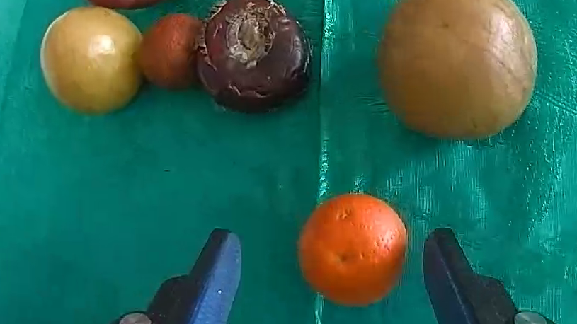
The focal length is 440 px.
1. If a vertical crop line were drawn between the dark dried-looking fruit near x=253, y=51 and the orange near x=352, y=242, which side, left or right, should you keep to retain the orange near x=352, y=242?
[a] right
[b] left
[a] right
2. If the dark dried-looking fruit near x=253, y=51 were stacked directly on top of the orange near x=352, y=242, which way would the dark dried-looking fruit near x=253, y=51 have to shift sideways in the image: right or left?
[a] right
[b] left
[a] right
